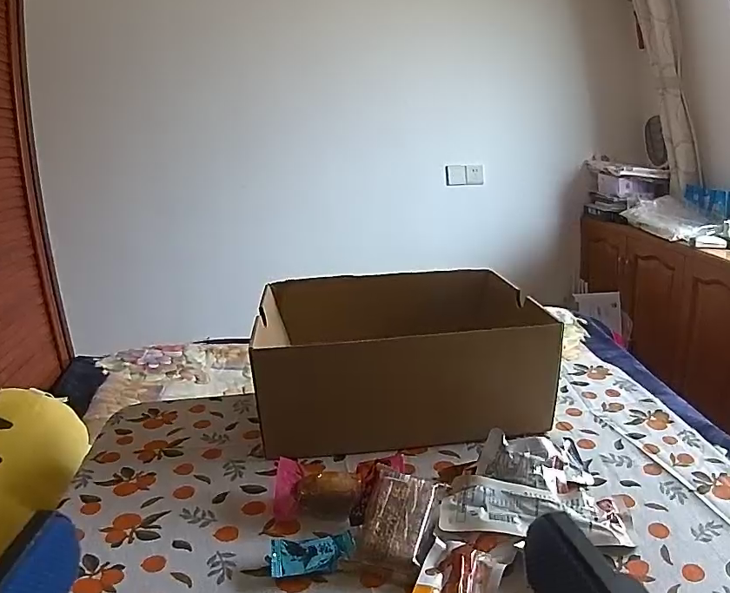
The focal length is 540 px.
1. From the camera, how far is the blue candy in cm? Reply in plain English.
Its depth is about 35.3cm.
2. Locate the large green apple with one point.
I can't find the large green apple in this picture.
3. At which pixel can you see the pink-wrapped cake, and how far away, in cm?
(321, 487), 40.9cm
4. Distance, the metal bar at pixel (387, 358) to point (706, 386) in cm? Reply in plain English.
I don't see the metal bar anywhere in the frame.
